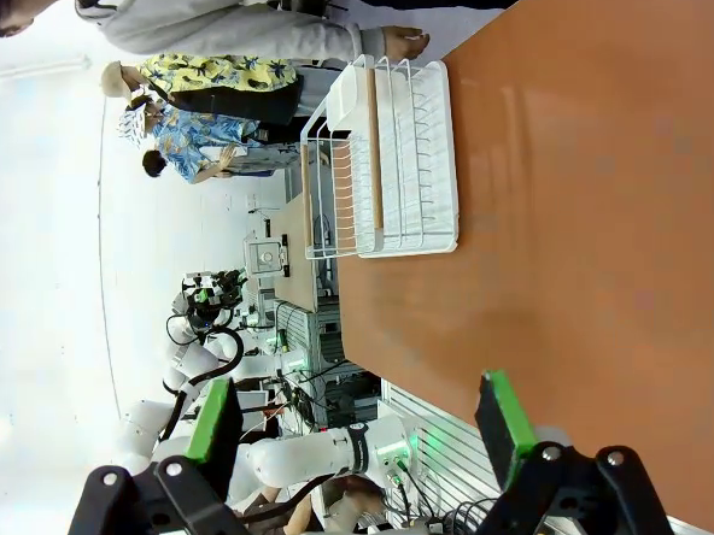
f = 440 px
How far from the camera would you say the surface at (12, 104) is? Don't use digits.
four hundred twenty-one centimetres
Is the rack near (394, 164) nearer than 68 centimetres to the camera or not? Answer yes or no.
no
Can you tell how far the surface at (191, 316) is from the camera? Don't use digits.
one hundred nine centimetres
